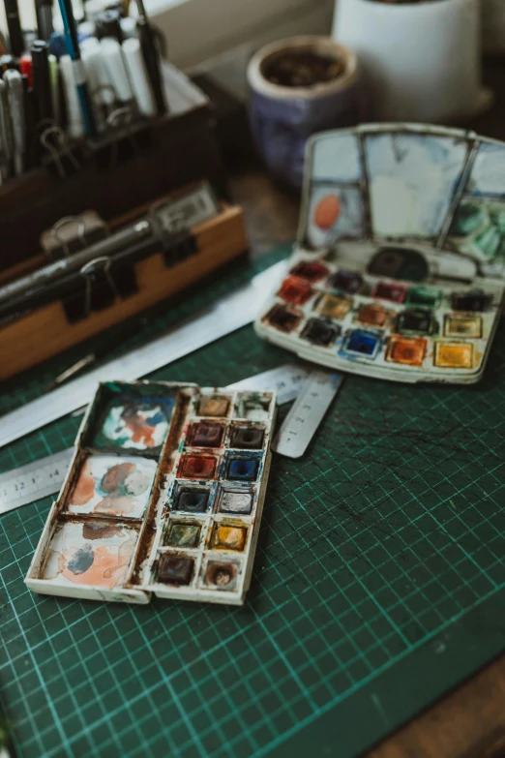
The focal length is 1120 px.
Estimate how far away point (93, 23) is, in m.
0.690
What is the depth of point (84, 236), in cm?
69.1
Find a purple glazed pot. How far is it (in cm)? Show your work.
Position in the image: (300, 106)
Edges: (265, 162), (339, 45)
Size in the image = √((339 − 265)² + (162 − 45)²) = 138 px
Actual size ≈ 9.0 cm
Depth = focal length × actual size ÷ size in the image = 1120 × 9.0 ÷ 138 = 73.0 cm
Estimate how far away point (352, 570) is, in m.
0.596
